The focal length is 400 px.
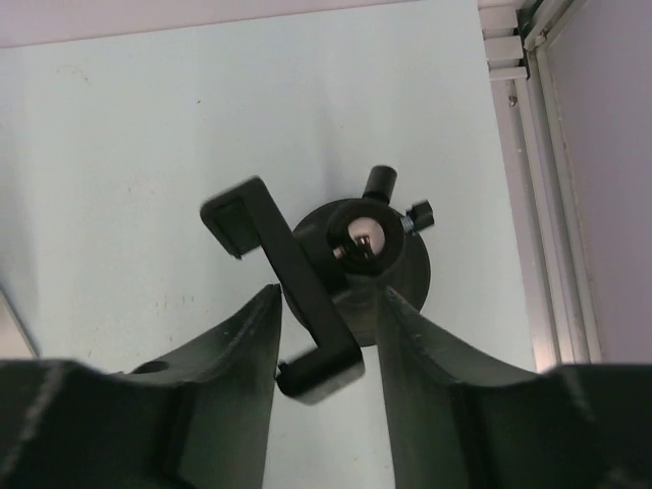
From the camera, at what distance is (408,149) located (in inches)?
12.67

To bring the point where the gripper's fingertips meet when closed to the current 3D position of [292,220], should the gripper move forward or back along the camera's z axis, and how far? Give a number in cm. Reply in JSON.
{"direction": "forward", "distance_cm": 16.7}

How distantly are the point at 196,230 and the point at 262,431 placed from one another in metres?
0.235

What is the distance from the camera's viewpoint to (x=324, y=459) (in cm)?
29.3

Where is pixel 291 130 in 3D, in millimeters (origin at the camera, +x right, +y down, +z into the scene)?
(-32, -96, 326)

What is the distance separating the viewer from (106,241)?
31.7 cm

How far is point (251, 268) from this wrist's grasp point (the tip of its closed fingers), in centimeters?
17.3

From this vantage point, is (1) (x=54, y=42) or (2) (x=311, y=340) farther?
(1) (x=54, y=42)

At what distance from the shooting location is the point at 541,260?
32.5 cm

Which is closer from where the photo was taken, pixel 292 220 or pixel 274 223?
pixel 274 223

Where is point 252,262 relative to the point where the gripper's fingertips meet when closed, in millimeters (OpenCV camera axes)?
(-60, -6, 163)

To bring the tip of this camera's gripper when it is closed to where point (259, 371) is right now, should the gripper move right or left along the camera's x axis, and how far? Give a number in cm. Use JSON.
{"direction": "left", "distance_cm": 1.7}

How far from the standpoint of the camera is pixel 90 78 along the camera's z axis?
0.335 meters

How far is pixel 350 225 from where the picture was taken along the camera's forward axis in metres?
0.140

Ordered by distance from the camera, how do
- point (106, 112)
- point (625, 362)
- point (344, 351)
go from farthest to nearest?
point (106, 112) > point (625, 362) > point (344, 351)

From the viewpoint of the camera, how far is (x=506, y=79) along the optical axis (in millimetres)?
343

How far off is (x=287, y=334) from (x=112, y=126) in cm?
22.5

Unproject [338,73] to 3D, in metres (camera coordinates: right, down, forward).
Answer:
(0.007, -0.145, 0.331)

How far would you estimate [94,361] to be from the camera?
0.305 m

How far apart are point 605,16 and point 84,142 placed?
1.354 ft

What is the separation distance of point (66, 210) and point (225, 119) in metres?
0.149

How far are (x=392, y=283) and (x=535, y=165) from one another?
6.56 inches

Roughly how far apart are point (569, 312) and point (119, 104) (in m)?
0.410

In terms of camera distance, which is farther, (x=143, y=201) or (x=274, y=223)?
(x=143, y=201)

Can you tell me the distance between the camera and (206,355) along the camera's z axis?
0.269ft

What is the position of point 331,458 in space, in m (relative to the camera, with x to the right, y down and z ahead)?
(0.001, 0.156, 0.293)

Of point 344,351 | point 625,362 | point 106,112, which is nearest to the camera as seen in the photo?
point 344,351
